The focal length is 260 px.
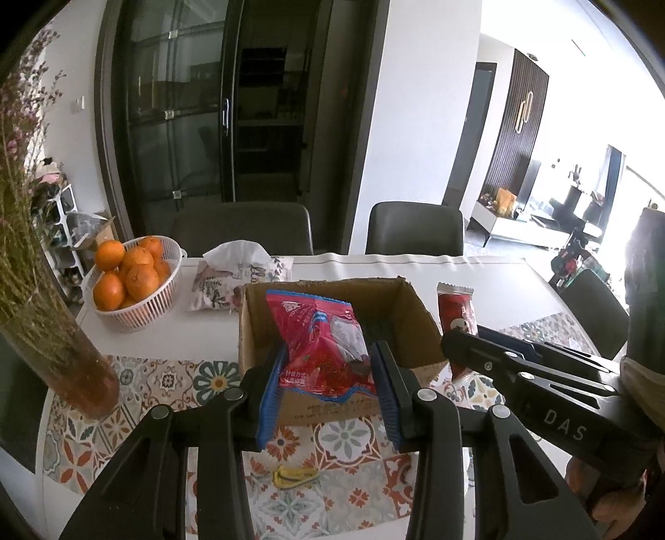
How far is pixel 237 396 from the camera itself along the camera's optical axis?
75mm

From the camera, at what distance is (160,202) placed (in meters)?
1.307

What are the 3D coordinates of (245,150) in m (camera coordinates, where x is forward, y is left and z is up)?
(2.731, 1.043, 1.623)

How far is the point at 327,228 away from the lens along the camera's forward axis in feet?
5.956

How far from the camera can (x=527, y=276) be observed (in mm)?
721

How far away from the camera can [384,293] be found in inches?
14.78

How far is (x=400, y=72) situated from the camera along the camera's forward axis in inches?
37.65

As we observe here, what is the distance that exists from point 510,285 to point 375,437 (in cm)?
64.5

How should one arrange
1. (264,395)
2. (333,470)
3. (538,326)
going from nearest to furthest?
(264,395) < (333,470) < (538,326)

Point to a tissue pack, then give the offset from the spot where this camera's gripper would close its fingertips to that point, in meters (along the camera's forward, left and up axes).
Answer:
[237,270], offset (0.340, 0.177, 0.058)

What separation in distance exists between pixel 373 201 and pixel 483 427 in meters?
1.528

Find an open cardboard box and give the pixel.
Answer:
(410, 297)

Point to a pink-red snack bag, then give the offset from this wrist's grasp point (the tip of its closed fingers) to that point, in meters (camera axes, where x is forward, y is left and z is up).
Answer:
[322, 341], offset (-0.020, 0.003, 0.009)

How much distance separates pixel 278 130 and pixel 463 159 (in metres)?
2.286

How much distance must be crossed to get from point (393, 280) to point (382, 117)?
46.25 inches

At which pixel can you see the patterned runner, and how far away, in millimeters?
[349, 494], 255 millimeters

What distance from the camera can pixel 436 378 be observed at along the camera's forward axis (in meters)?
0.411

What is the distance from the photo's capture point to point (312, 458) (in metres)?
0.293

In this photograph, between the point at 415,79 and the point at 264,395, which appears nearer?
the point at 264,395

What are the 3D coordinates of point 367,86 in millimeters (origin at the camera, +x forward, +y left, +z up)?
(1006, -192, 994)

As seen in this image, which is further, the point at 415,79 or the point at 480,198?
the point at 480,198
